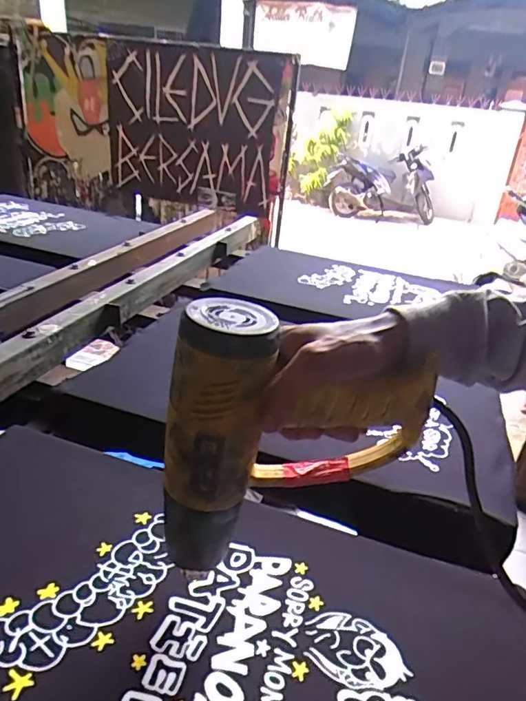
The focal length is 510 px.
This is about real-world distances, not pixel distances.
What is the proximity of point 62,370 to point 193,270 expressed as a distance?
0.453 m

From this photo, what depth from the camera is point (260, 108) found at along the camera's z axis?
7.943ft

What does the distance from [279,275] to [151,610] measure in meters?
0.892

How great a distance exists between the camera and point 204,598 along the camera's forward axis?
17.96 inches

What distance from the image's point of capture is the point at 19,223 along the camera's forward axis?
4.431 feet

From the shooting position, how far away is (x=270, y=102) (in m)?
2.506

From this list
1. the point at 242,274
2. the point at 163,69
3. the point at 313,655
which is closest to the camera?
the point at 313,655

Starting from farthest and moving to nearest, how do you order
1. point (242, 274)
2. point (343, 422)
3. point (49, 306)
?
point (242, 274) → point (49, 306) → point (343, 422)

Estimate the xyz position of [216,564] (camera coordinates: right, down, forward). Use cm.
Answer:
(-4.4, 20.4, 48.8)

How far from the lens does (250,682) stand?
1.306ft

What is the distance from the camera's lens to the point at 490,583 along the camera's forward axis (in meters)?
0.490

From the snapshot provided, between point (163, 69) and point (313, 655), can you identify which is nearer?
point (313, 655)

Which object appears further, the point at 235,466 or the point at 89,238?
the point at 89,238

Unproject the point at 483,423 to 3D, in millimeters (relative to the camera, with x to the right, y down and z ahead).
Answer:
(289, 96, 668)

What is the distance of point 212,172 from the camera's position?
278.8 cm

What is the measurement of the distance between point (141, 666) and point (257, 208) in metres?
2.680

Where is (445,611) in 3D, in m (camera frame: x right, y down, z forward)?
(0.173, 0.247, 0.483)

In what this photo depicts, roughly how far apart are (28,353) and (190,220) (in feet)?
2.487

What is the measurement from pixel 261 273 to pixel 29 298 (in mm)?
533

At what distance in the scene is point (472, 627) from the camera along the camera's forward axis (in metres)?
0.465

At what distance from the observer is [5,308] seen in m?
0.867

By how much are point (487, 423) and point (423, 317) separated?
0.359m
